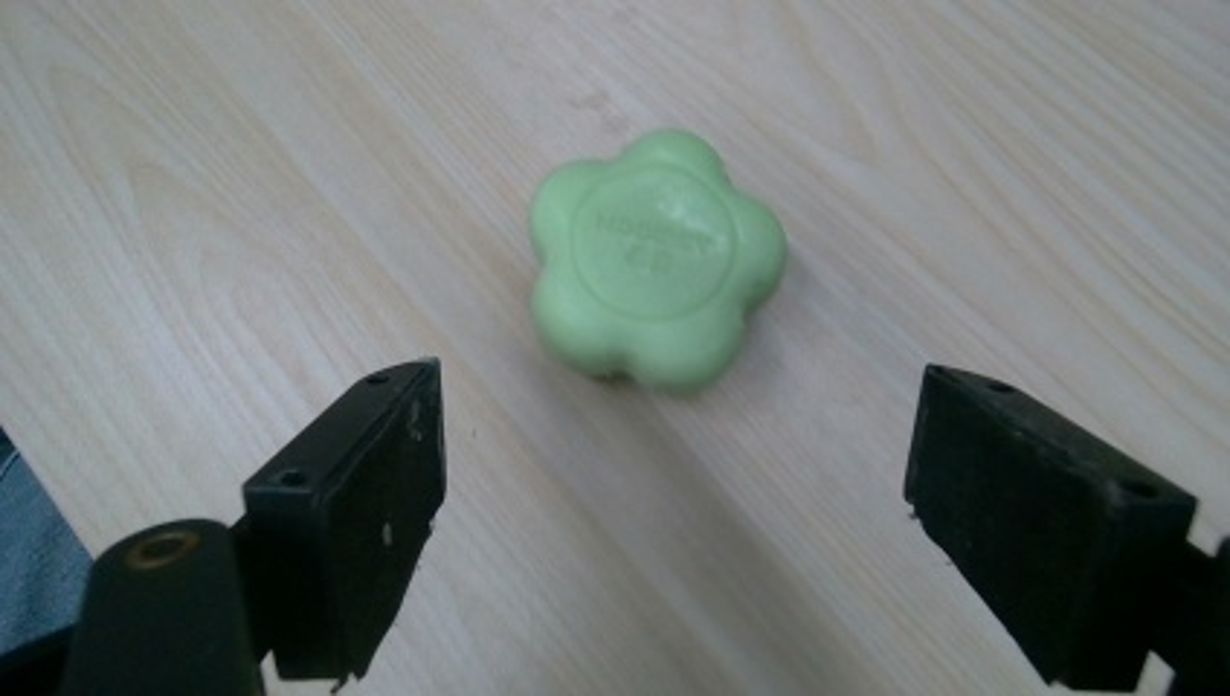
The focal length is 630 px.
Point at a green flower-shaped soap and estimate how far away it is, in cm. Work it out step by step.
Location: (659, 247)
Edge pixels: (658, 134), (658, 384)
Apparent size = 384 - 134 = 250 px
Actual size ≈ 6.1 cm
Depth = focal length * actual size / apparent size = 630 * 6.1 / 250 = 15.4 cm
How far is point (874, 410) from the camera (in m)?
0.17
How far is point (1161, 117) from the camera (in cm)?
18.7
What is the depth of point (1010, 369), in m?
0.17
